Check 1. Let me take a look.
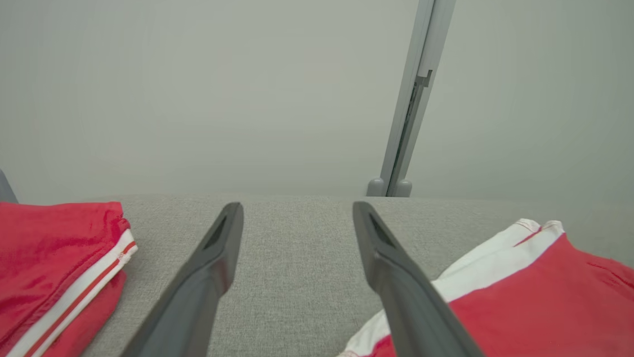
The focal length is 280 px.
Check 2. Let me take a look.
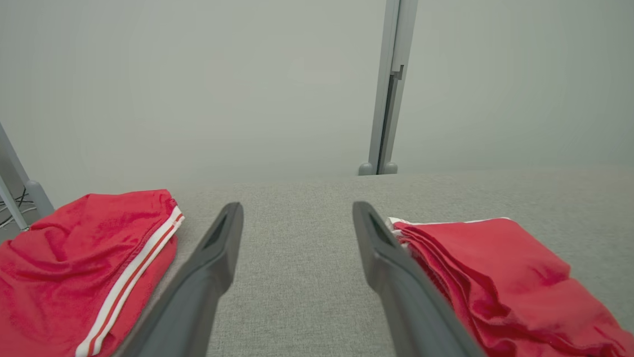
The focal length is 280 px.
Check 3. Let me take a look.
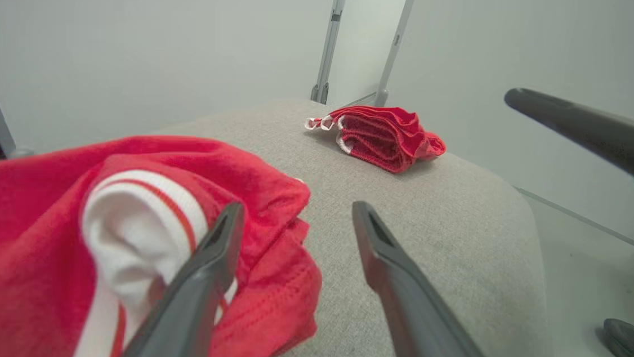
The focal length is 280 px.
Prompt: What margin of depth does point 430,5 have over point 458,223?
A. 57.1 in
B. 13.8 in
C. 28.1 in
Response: C. 28.1 in

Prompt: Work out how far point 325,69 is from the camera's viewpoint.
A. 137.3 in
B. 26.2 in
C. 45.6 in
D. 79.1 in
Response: C. 45.6 in

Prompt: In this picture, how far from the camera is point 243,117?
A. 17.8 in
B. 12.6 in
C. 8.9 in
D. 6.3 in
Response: A. 17.8 in

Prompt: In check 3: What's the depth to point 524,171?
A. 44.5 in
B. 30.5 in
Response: A. 44.5 in

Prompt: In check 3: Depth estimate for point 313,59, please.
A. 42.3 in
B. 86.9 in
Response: A. 42.3 in

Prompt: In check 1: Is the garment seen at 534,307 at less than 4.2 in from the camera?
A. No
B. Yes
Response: A. No

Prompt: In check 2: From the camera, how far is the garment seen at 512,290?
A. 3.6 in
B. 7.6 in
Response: B. 7.6 in

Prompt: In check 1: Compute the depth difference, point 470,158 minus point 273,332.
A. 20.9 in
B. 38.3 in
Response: A. 20.9 in

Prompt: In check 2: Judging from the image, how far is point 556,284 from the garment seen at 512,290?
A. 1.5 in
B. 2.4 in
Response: B. 2.4 in

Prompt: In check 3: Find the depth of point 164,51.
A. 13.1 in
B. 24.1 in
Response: B. 24.1 in

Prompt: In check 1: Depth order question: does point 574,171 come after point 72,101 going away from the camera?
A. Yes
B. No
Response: A. Yes

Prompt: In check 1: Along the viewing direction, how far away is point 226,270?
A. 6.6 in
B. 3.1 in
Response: B. 3.1 in

